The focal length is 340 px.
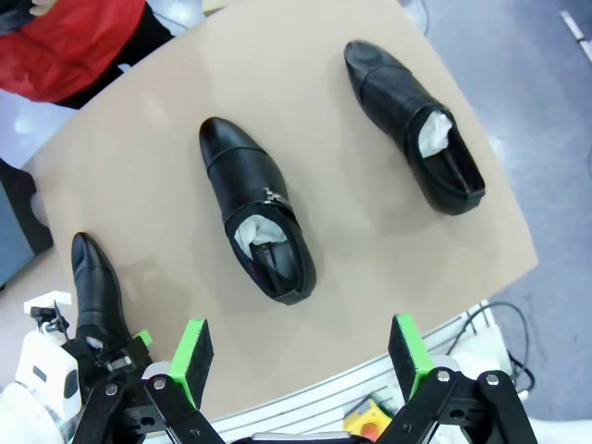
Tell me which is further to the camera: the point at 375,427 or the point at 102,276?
the point at 375,427

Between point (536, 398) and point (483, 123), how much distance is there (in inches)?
53.90

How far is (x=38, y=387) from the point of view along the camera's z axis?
0.769 feet

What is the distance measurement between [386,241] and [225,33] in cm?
40.6

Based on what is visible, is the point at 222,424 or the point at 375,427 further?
the point at 222,424

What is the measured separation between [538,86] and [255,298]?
63.83 inches

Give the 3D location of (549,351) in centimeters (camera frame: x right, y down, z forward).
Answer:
(122.1, 59.6, 121.4)

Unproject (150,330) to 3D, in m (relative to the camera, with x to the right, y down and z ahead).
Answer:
(-0.237, 0.166, 0.494)

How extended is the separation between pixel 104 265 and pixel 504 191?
2.042 feet

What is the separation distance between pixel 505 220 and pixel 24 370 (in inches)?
24.87

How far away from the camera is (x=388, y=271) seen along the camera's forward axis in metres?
0.45

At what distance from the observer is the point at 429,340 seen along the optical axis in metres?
0.56

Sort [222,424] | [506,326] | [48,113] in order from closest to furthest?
[222,424]
[506,326]
[48,113]

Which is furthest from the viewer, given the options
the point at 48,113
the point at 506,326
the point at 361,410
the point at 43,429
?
the point at 48,113

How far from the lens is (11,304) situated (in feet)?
1.77

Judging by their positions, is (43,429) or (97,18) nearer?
(43,429)

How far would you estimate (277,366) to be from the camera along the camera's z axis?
46.9cm

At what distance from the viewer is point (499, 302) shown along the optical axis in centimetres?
125.6

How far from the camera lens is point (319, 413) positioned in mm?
599

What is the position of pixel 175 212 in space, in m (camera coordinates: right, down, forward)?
(-0.182, -0.024, 0.483)

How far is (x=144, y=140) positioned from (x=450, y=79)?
47.9 cm

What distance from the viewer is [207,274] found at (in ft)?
1.57

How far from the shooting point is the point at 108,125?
1.628ft
